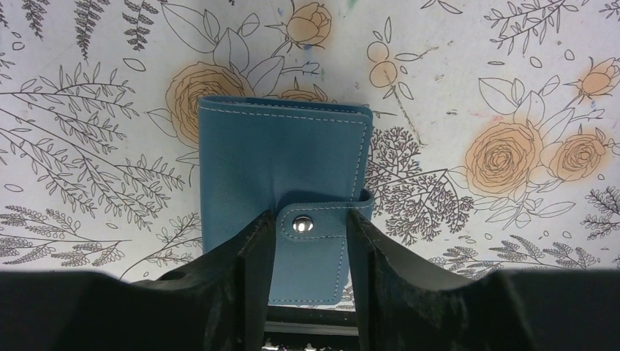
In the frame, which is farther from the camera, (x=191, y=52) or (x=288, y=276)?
(x=288, y=276)

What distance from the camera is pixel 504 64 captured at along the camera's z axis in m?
0.14

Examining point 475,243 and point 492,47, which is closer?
point 492,47

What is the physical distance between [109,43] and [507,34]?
6.79 inches

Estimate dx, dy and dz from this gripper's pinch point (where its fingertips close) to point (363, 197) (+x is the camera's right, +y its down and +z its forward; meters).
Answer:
(0.026, -0.009, 0.008)

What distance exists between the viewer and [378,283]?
7.8 cm

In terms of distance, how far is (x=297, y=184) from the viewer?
0.14 meters

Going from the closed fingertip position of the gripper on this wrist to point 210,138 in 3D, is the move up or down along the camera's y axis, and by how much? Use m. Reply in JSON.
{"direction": "up", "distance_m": 0.035}

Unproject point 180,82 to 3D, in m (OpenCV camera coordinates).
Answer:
(-0.058, -0.043, 0.139)

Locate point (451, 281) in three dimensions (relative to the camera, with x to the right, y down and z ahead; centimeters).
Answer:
(3.1, 2.3, 7.1)

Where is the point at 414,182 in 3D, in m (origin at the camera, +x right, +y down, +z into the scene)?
(0.053, 0.002, 0.164)

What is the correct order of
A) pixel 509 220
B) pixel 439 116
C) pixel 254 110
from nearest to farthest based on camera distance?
pixel 254 110 → pixel 439 116 → pixel 509 220

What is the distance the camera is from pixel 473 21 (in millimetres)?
136

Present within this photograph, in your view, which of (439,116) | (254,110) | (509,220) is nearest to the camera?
(254,110)

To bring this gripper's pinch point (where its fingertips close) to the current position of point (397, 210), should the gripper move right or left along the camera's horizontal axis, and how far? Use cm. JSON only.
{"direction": "right", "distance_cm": 4.6}

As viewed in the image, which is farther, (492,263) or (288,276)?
(492,263)

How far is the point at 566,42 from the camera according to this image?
142 millimetres

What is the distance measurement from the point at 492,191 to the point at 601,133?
0.195 feet

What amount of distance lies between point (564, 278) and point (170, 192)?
159 millimetres

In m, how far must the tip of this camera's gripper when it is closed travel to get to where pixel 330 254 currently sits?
0.02

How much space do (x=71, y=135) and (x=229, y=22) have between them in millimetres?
91

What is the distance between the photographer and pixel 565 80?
0.15m

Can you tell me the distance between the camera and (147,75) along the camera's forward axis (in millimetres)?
138

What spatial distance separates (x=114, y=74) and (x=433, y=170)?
0.512ft

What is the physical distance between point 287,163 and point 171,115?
2.31 inches

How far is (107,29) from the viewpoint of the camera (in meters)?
0.13

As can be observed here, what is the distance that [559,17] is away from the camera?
5.42 inches
